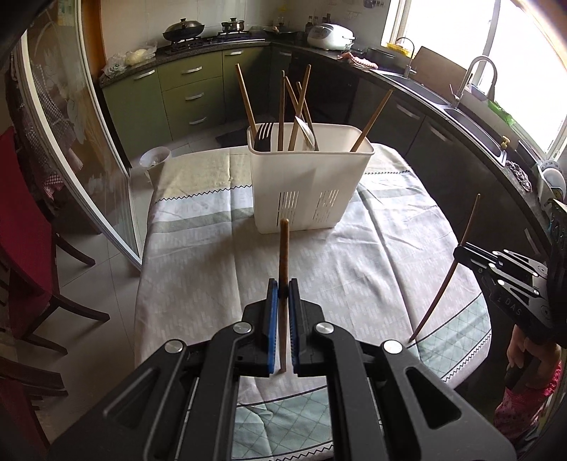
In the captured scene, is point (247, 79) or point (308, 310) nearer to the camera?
point (308, 310)

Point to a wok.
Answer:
[184, 29]

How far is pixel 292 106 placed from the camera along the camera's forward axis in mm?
1425

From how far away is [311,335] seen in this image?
0.078m

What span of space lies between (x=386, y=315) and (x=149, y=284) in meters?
0.354

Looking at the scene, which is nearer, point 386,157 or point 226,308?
point 226,308

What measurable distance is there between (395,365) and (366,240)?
31.0 cm

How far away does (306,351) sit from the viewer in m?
0.072

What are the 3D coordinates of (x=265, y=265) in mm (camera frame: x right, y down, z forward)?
(-24, 47, 312)

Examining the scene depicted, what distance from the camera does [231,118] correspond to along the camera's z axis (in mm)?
1638

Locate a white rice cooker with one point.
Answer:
(330, 35)

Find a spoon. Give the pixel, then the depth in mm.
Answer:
(306, 133), 235 mm

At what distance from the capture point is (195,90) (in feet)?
4.103

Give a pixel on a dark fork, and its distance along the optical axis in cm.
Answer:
(264,136), 24.3 cm

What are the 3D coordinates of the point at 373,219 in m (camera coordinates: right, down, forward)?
(0.167, -0.024, 0.373)

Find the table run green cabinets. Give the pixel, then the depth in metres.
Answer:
(187,95), 1.250 metres

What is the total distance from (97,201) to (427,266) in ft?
3.493

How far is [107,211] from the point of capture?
0.722 metres

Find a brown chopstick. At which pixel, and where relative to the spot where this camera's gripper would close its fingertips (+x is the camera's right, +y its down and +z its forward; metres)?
[283,269], offset (0.001, -0.014, -0.007)

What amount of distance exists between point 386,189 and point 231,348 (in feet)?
1.472

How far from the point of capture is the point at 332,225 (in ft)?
1.151

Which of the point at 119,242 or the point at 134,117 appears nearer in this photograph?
the point at 119,242

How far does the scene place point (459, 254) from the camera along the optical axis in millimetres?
173
